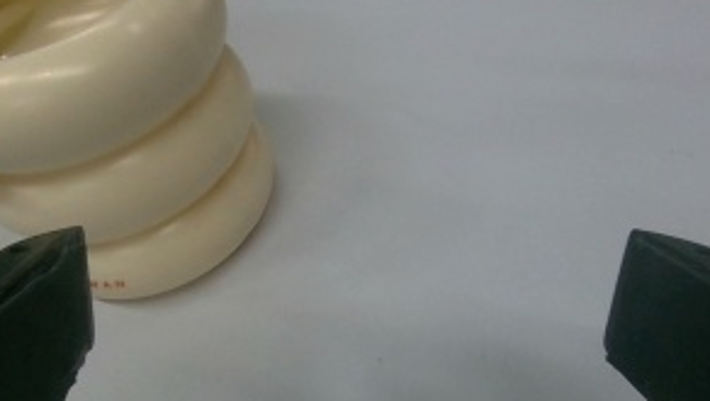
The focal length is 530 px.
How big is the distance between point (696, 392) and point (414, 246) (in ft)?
0.405

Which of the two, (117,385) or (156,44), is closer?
(156,44)

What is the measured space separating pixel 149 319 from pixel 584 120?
191mm

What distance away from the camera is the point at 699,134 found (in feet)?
0.710

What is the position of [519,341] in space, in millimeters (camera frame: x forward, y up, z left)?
(166, -43, -50)

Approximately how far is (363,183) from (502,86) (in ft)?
0.275

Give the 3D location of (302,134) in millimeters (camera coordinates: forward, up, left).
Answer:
(246, 30, 25)

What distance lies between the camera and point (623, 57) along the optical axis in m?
0.255

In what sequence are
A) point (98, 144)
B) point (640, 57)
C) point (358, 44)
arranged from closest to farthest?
point (98, 144) → point (640, 57) → point (358, 44)

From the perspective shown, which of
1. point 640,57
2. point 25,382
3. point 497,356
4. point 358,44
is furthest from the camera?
point 358,44

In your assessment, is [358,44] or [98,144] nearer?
[98,144]

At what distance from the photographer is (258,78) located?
28.3cm

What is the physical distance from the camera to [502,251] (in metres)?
0.190

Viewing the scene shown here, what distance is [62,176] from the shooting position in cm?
14.1

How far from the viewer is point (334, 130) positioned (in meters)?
0.246

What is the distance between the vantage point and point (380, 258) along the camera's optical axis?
0.193 metres

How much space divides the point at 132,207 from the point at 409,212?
0.103 m

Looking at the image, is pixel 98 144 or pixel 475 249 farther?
pixel 475 249

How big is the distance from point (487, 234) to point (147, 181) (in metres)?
0.119

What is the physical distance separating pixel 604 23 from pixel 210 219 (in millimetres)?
218

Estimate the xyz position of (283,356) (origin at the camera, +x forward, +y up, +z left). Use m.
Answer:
(0.170, -0.051, 0.024)

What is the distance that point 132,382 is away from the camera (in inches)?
6.65

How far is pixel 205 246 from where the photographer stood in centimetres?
17.5
